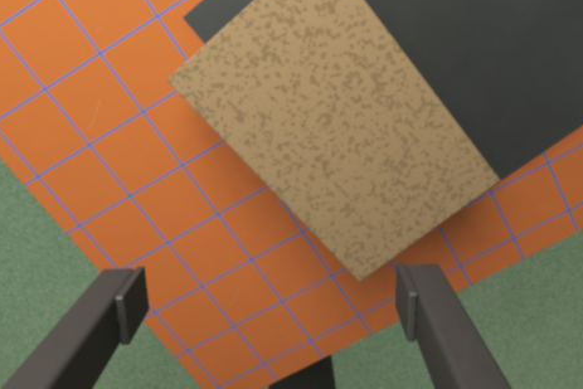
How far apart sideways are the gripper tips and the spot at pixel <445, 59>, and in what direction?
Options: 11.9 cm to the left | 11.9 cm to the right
11.9 cm to the right
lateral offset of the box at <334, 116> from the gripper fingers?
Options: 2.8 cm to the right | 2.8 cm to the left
2.8 cm to the right
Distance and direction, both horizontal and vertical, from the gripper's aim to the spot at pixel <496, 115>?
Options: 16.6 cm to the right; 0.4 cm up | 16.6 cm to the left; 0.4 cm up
16.6 cm to the right; 0.4 cm up
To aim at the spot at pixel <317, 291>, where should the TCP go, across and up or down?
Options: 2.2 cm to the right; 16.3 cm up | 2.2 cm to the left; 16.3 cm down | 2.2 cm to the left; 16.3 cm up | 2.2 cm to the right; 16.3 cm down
2.2 cm to the right; 16.3 cm down
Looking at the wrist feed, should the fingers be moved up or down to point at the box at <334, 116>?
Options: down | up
up
